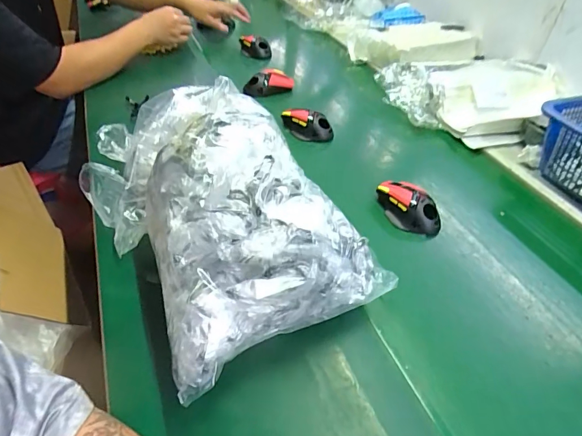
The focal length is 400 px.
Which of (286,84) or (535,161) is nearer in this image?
(535,161)

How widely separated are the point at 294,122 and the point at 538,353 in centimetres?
54.2

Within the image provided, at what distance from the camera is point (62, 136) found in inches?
39.88

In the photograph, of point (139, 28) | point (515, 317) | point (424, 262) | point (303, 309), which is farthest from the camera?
point (139, 28)

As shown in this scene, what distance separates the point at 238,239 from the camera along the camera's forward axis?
39.4 cm

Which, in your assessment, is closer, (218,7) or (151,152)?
(151,152)

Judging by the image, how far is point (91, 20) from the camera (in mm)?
1222

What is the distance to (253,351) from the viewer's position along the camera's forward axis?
1.492 feet

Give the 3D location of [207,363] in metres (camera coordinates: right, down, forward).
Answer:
(-0.078, 0.137, 0.373)

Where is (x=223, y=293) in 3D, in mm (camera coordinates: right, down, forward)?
(-66, 73, 385)

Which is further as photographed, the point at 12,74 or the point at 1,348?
the point at 12,74

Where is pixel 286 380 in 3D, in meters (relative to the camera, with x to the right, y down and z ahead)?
(-0.005, 0.177, 0.433)

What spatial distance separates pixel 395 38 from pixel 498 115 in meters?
0.375

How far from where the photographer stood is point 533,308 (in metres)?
0.505

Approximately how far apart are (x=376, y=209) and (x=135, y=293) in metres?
0.376

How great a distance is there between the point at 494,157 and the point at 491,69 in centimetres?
22.7

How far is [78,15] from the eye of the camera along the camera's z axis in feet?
4.016

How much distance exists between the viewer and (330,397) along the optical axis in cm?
41.3

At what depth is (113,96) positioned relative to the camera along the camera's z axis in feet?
2.947

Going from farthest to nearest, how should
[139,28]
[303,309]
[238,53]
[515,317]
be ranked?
[238,53] > [139,28] > [515,317] > [303,309]

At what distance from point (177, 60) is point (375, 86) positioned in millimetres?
508

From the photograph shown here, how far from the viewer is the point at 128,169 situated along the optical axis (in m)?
0.608

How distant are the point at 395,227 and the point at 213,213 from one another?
0.322m
